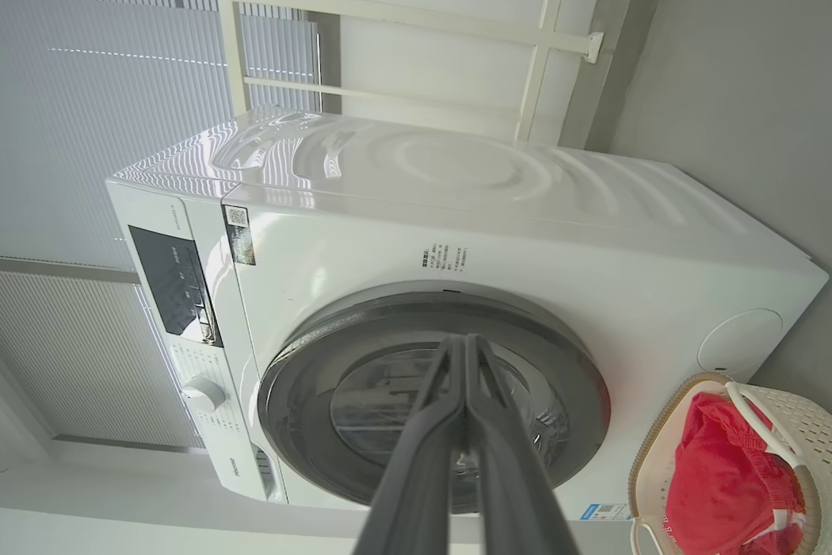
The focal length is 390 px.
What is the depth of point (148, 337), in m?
1.67
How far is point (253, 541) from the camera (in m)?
1.72
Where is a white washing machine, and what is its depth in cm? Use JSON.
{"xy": [341, 238], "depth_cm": 39.7}
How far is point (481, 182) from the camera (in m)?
0.51
